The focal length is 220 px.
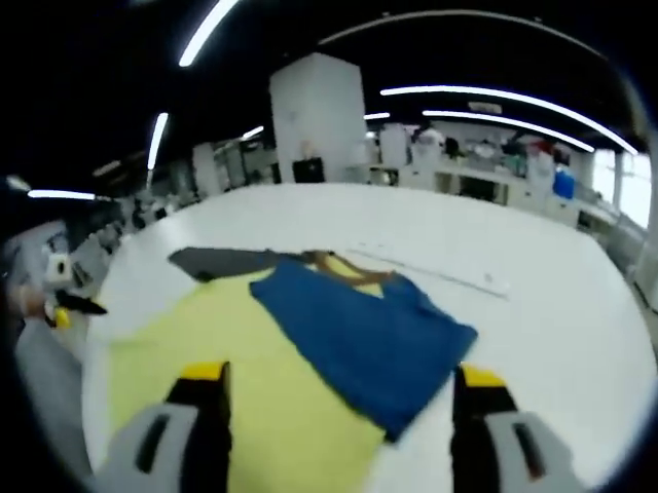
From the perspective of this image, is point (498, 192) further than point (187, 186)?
No

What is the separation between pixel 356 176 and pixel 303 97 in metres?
1.38

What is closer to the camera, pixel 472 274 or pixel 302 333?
pixel 302 333

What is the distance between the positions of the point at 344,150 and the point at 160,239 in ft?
8.85

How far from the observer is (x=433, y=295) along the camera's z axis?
0.882ft

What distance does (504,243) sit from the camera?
1.247 feet

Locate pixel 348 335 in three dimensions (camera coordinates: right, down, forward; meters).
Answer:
(0.009, 0.073, 0.217)

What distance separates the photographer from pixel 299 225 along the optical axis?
560 mm

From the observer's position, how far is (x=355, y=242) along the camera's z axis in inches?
16.93

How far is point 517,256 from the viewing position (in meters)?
0.33

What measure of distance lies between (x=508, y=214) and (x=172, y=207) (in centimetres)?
199.6

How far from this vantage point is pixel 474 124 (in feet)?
13.26

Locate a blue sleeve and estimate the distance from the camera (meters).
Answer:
(359, 333), 0.217 meters

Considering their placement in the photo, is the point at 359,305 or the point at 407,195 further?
the point at 407,195

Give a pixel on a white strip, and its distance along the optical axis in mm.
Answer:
(431, 269), 322 mm

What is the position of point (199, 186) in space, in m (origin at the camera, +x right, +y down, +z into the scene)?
(-3.419, -1.948, 4.247)

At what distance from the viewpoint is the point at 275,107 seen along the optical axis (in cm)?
249.9

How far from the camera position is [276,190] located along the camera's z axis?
1.21 m

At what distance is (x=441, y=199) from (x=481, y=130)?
19.164 ft
